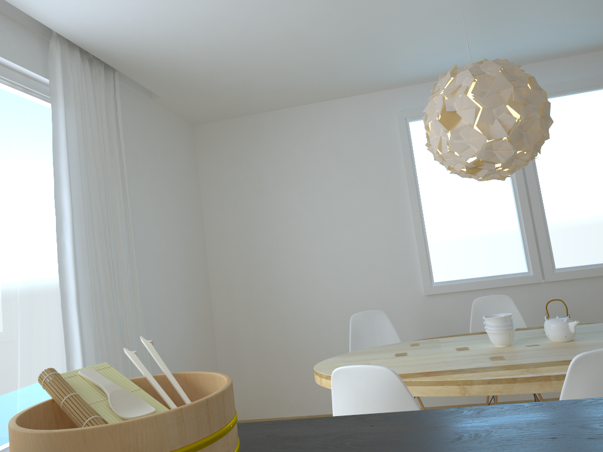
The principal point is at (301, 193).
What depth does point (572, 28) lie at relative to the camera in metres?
3.74

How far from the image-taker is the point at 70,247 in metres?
2.76

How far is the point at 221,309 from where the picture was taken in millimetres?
4701

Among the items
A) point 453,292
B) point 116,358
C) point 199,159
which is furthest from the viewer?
point 199,159

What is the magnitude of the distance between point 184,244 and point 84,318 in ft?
5.18

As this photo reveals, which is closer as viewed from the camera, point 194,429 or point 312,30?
point 194,429

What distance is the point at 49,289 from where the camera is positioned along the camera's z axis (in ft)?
9.15

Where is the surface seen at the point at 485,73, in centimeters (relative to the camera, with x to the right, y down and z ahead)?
(90, -58, 254)

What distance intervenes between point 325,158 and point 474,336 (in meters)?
2.11

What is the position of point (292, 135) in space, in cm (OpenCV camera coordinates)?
(-8, -52, 474)

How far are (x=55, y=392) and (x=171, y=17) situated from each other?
233 cm

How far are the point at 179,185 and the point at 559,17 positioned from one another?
3.12 metres

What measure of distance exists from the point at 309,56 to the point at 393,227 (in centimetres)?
168

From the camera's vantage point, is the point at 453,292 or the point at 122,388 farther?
the point at 453,292

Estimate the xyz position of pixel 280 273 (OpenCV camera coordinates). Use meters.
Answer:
(-0.19, 0.72, 4.63)

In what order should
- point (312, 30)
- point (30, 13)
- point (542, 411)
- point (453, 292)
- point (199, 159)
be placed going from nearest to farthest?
1. point (542, 411)
2. point (30, 13)
3. point (312, 30)
4. point (453, 292)
5. point (199, 159)

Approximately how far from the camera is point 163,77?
370cm

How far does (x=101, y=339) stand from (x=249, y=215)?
2098 mm

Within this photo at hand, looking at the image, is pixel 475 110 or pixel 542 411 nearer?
pixel 542 411

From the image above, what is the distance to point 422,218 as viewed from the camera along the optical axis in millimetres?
4409

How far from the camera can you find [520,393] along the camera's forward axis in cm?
209

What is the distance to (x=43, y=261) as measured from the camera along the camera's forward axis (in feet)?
9.09

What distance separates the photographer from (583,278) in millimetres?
4137
